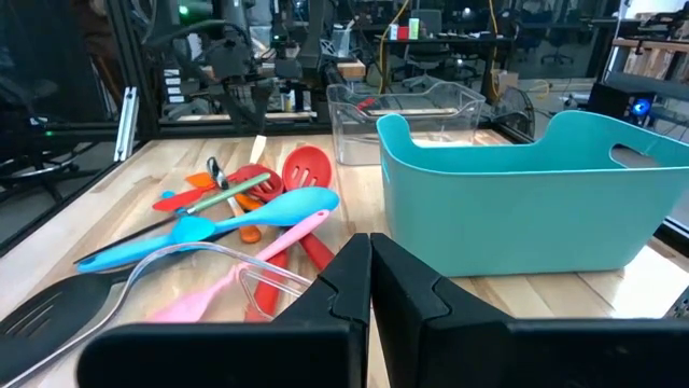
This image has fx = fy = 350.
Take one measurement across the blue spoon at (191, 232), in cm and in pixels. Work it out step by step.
Real span: about 25.8 cm
Endpoints: (91, 257), (337, 196)
Span in the image = sqrt((337 - 91)^2 + (257 - 196)^2) = 253 px
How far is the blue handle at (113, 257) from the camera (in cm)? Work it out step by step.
Real span: about 8.9 cm
Endpoints: (77, 268), (171, 241)
Span in the image = sqrt((171 - 77)^2 + (268 - 241)^2) = 98 px
Distance = focal length * real span / span in the image = 350 * 8.9 / 98 = 31.8 cm
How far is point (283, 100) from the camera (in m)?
0.758
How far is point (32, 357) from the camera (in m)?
0.262
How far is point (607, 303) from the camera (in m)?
0.304
